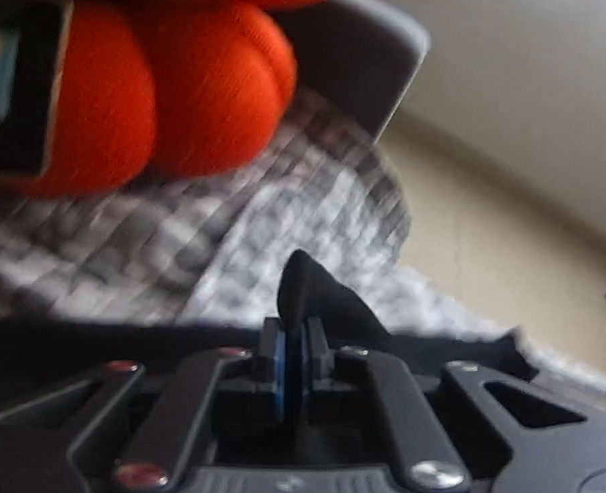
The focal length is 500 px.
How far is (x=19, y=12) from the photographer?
0.524 feet

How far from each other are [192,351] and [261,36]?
0.263 metres

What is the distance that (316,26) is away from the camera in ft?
1.505

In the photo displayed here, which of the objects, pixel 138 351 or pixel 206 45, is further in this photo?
pixel 206 45

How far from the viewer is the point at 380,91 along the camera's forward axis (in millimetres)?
477

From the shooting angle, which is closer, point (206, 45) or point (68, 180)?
point (68, 180)

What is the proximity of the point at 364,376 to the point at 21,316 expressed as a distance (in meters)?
0.155

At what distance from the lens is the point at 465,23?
1.732m

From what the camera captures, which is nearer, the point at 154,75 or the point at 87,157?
the point at 87,157

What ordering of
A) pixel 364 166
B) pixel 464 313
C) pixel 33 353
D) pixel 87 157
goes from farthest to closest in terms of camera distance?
pixel 364 166 > pixel 464 313 > pixel 87 157 > pixel 33 353

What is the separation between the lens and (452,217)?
5.058ft

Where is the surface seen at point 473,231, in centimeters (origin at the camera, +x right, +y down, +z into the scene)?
(54.1, -4.3, 153.9)

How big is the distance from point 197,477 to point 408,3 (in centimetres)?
198.4

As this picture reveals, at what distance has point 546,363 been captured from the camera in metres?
0.341

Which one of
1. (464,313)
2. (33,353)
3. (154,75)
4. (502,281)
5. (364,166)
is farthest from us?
(502,281)

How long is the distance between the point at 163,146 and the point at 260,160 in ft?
0.412

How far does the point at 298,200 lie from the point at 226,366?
26.3 cm

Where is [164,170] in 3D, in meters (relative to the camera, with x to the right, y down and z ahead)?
(-0.082, -0.044, 0.287)

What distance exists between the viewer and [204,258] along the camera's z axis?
26.8 centimetres

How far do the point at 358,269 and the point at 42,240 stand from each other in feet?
0.661

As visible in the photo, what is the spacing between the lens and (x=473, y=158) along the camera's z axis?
1970 mm

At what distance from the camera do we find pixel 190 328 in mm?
202

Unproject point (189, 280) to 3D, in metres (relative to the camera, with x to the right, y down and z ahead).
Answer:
(-0.059, 0.018, 0.257)
